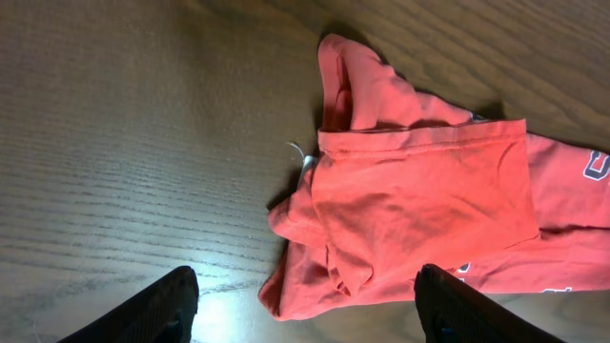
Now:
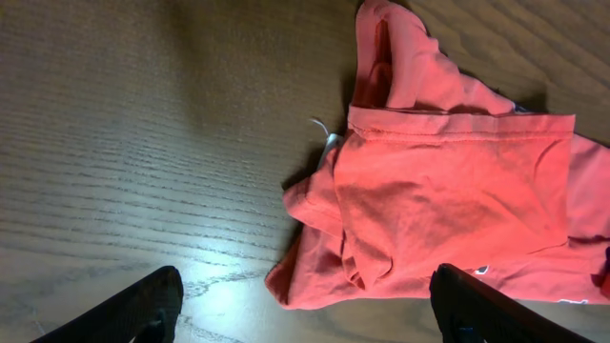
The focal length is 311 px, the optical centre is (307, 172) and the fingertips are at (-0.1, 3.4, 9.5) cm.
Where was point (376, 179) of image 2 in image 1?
[350, 194]
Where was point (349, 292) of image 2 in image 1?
[337, 300]
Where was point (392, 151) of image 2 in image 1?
[361, 168]
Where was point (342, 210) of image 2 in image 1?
[322, 224]
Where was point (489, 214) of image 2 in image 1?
[460, 216]
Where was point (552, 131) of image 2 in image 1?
[507, 134]
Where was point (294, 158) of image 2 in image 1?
[278, 176]
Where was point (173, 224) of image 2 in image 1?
[168, 238]
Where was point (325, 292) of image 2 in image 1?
[314, 302]
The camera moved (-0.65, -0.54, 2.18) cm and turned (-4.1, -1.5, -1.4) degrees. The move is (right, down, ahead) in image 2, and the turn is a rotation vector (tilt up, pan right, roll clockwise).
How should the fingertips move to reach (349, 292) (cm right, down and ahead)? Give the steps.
Same point in image 1: (337, 300)
Lens distortion: small
Corrected for the turn = (337, 300) rotated by (4.1, 1.5, 1.4) degrees = (342, 276)
Parallax in y = 276 - 292 = -16 px
Pixels from centre = 276 - 172 = 104 px
Depth = (focal length * move down - pixels from centre * move ahead) / parallax = (311 * (-0.54) - 104 * 2.18) / (-16) = (-167.94 - 226.72) / (-16) = -394.66 / (-16) = 24.7 cm
Right of the camera = (x - centre x) * depth / focal length = (349 - 307) * 24.7 / 311 = 3.3 cm
Down from the camera = (y - centre y) * depth / focal length = (292 - 172) * 24.7 / 311 = 9.5 cm
Offset = (right, down, depth) - fingertips = (3.3, 9.5, 24.7) - (-0.1, 3.4, 9.5) = (3.4, 6.1, 15.2) cm
Between the fingers? no
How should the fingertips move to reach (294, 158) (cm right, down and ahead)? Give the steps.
Same point in image 1: (278, 176)
Lens distortion: small
Corrected for the turn = (278, 176) rotated by (4.1, 1.5, 1.4) degrees = (286, 153)
Parallax in x = 286 - 294 = -8 px, too small to triangulate
Estimated depth: about 21.0 cm
Right of the camera = (x - centre x) * depth / focal length = (294 - 307) * 21.0 / 311 = -0.9 cm
Down from the camera = (y - centre y) * depth / focal length = (158 - 172) * 21.0 / 311 = -0.9 cm
Offset = (right, down, depth) - fingertips = (-0.9, -0.9, 21.0) - (-0.1, 3.4, 9.5) = (-0.8, -4.3, 11.5) cm
Between the fingers? no
